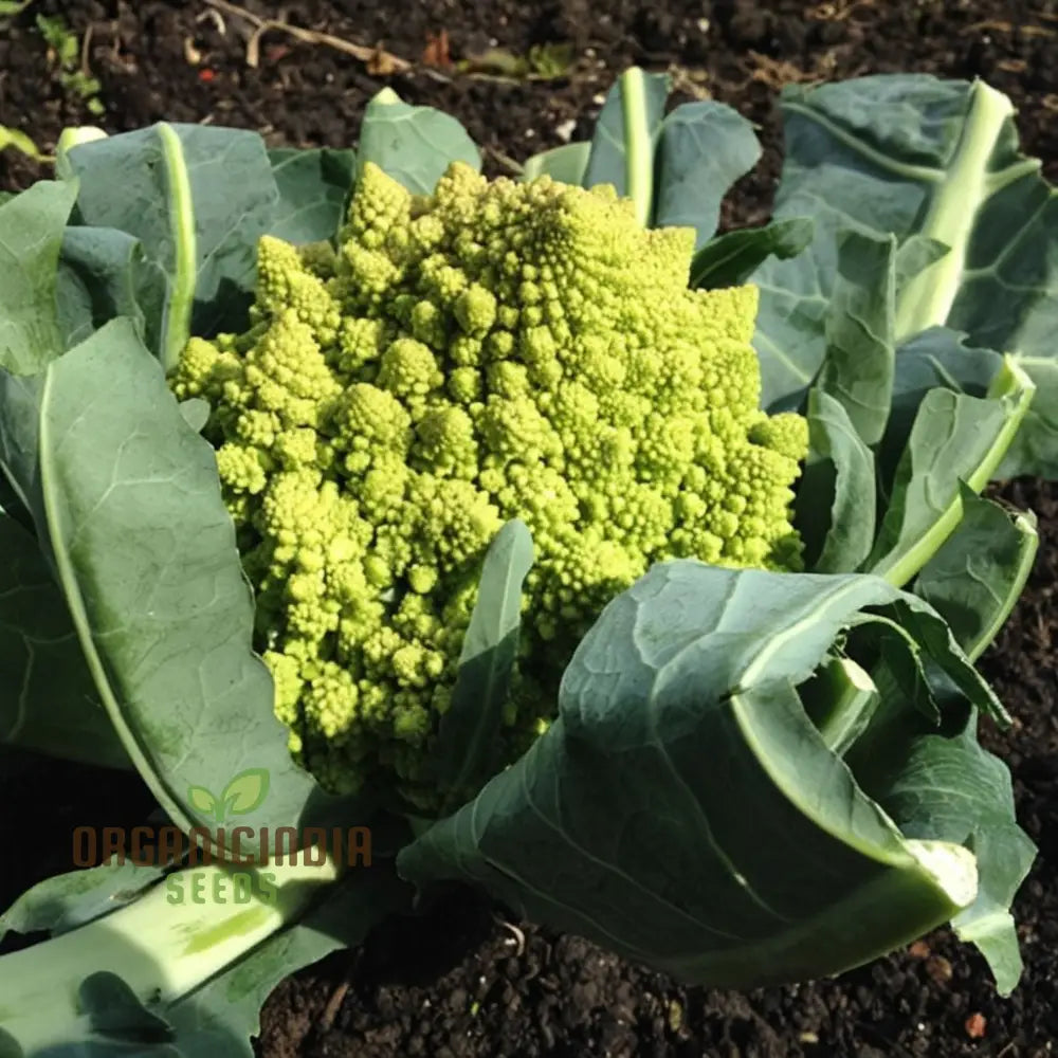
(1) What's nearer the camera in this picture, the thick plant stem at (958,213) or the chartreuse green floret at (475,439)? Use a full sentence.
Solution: Of the thick plant stem at (958,213) and the chartreuse green floret at (475,439), the one in front from the camera's view is the chartreuse green floret.
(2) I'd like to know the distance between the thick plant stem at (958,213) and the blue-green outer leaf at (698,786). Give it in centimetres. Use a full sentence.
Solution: A string stretched from the thick plant stem at (958,213) to the blue-green outer leaf at (698,786) would measure 29.5 centimetres.
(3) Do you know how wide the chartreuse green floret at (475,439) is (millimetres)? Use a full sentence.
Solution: To fit around the chartreuse green floret at (475,439), the fingers should spread 158 millimetres.
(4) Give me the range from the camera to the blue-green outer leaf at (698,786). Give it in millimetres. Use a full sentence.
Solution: The blue-green outer leaf at (698,786) lies at roughly 429 millimetres from the camera.
